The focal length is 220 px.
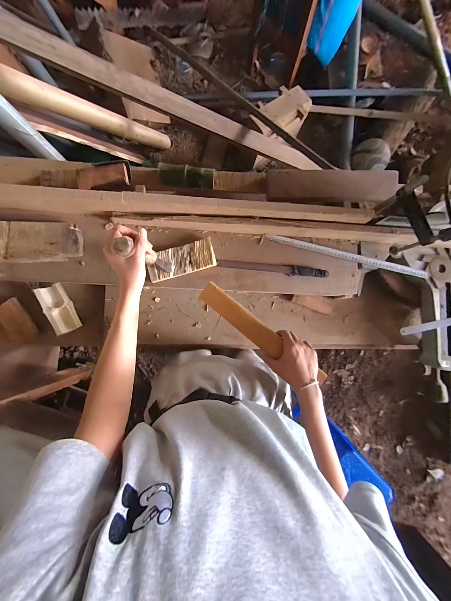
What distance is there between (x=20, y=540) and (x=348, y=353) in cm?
144.9

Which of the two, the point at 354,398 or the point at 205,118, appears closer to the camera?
the point at 205,118

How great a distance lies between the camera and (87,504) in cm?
19.3

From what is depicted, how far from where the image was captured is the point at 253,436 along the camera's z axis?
255 millimetres

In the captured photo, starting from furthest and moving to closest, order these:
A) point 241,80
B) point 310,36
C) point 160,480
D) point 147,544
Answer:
point 241,80 > point 310,36 > point 160,480 > point 147,544

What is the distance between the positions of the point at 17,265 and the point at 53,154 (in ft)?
1.437

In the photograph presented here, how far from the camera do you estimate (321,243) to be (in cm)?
61.8

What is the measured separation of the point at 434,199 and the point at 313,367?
2.116 ft

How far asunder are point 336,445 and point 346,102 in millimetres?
1823

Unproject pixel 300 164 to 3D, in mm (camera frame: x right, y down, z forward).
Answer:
(319, -584, 935)

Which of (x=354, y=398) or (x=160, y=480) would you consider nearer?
(x=160, y=480)

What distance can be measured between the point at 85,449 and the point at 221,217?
491 mm

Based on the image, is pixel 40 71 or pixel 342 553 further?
pixel 40 71

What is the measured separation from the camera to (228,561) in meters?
0.151

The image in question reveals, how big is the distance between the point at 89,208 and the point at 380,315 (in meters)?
0.884

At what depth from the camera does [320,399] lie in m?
0.387

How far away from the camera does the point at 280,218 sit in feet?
1.805

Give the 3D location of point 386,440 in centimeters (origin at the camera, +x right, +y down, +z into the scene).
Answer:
(95.7, 83.2, 129.7)

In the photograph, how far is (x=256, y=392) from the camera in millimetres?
382

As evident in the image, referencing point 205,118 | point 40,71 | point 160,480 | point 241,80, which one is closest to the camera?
point 160,480

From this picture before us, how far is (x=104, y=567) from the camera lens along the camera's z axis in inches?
5.47

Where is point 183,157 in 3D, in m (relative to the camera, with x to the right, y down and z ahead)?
(-0.250, -0.862, 1.312)

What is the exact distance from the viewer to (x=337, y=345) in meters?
0.719
